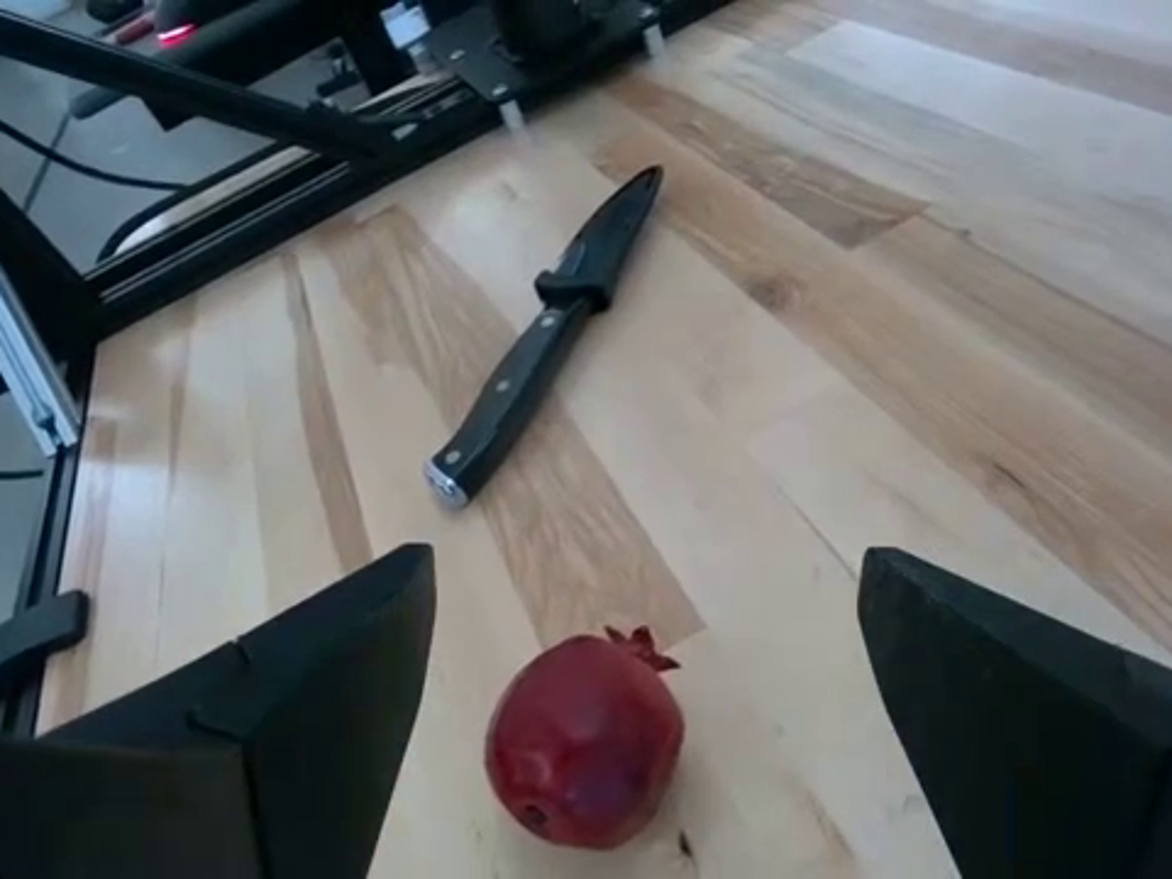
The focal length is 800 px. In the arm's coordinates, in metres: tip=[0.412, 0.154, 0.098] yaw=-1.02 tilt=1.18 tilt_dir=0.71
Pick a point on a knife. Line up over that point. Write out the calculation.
Knife: pixel (577, 289)
Where the gripper would land: (795, 844)
Gap right in the picture: about -0.046 m
Gap up in the picture: about 0.219 m
Picture right, in the arm's axes = (cos(yaw), sin(yaw)) = (cos(-1.02), sin(-1.02)) = (0.523, -0.852)
Picture up, in the arm's axes = (-sin(yaw), cos(yaw)) = (0.852, 0.523)
Move = gap right * picture right + gap up * picture up = -0.046 * (0.523, -0.852) + 0.219 * (0.852, 0.523) = (0.163, 0.154) m
New position = tip + move = (0.412, 0.154) + (0.163, 0.154) = (0.575, 0.308) m
Length of the move = sqrt(0.163^2 + 0.154^2) = 0.224 m
Lined up before moving (within 0.02 m)? 0.224 >= 0.02, so no
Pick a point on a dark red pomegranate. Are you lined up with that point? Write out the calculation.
Dark red pomegranate: pixel (587, 719)
Where the gripper would land: (795, 844)
Gap right in the picture: about -0.036 m
Gap up in the picture: about 0.018 m
Picture right, in the arm's axes = (cos(yaw), sin(yaw)) = (cos(-1.02), sin(-1.02)) = (0.523, -0.852)
Picture up, in the arm's axes = (-sin(yaw), cos(yaw)) = (0.852, 0.523)
Move = gap right * picture right + gap up * picture up = -0.036 * (0.523, -0.852) + 0.018 * (0.852, 0.523) = (-0.003, 0.040) m
New position = tip + move = (0.412, 0.154) + (-0.003, 0.040) = (0.409, 0.194) m
Length of the move = sqrt((-0.003)^2 + 0.040^2) = 0.040 m
Lined up (within 0.02 m)? 0.040 >= 0.02, so no
